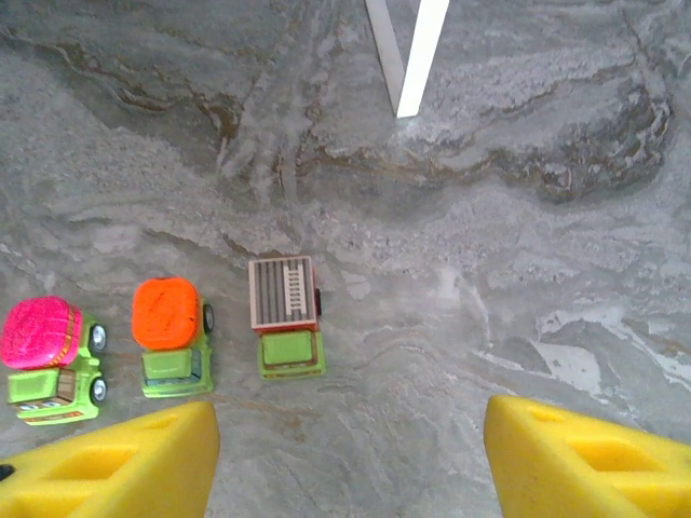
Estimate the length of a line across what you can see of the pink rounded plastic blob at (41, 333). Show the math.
Actual span ~ 2.9 cm
Edges: (41, 297), (41, 367)
Span in the image = 367 - 297 = 70 px
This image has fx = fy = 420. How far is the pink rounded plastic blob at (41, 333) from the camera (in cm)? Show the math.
Depth = focal length * actual span / span in the image = 420 * 2.9 / 70 = 17.4 cm
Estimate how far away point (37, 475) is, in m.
0.06
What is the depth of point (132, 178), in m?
0.22
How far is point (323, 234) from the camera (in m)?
0.22
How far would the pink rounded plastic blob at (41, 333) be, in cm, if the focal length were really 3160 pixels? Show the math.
Depth = focal length * actual span / span in the image = 3160 * 2.9 / 70 = 130.9 cm
